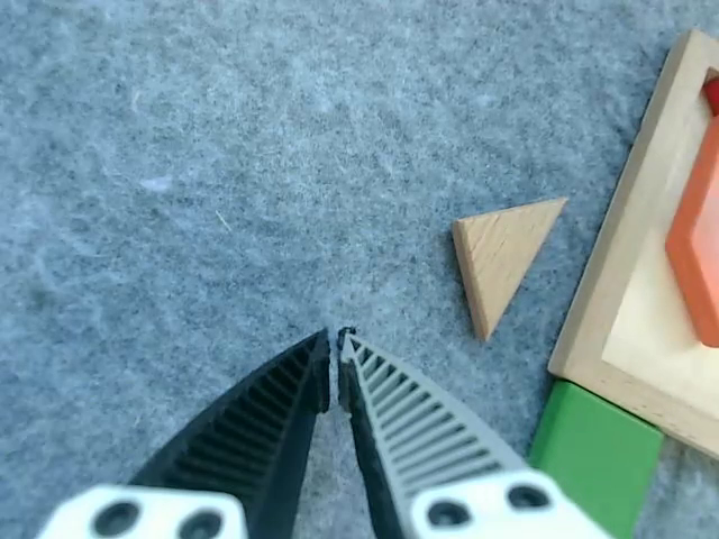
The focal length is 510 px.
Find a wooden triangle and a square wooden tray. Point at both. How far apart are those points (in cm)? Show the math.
Wooden triangle: pixel (498, 244), depth ≈ 14.0 cm
Square wooden tray: pixel (627, 345), depth ≈ 15.1 cm
Offset across the image ≈ 5.1 cm
Depth offset = 15.1 - 14.0 = 1.1 cm
Straight-line distance = sqrt(offset across the image^2 + depth offset^2) = sqrt(5.1^2 + 1.1^2) = 5.2 cm
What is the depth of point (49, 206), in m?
0.127
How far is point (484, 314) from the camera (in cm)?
13.8
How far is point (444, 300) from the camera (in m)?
0.144
